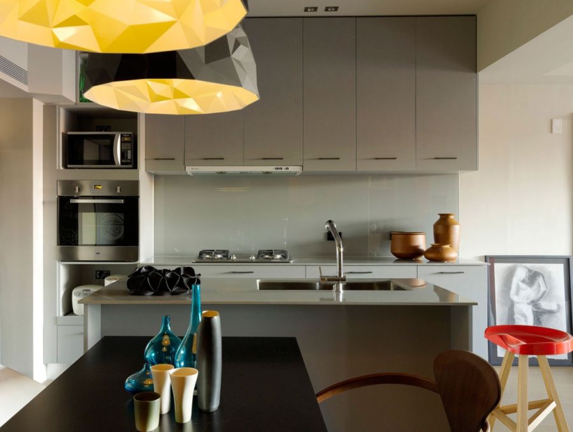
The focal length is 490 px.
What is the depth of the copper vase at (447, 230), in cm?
387.5
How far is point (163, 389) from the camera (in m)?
1.189
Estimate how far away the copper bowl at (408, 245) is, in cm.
385.0
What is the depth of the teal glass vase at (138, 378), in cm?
128.8
